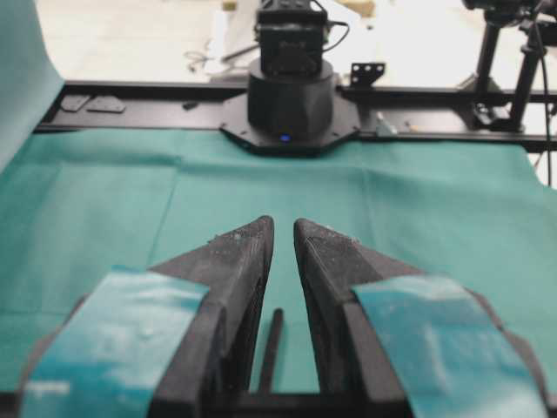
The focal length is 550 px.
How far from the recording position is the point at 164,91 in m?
0.846

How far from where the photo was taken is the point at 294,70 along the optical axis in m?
0.684

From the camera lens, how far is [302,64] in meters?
0.681
